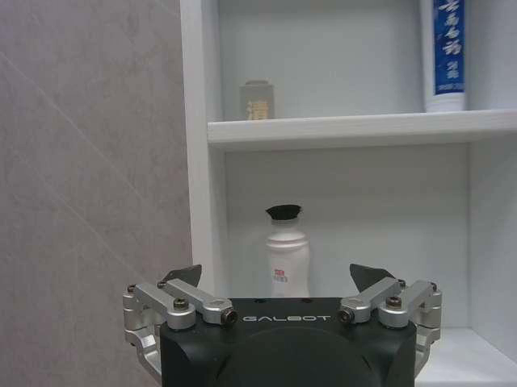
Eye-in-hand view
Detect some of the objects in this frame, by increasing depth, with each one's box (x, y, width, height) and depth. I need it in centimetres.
- white plastic bottle: [267, 205, 43, 93], 29.0 cm
- white plastic bottle: [420, 0, 45, 112], 29.3 cm

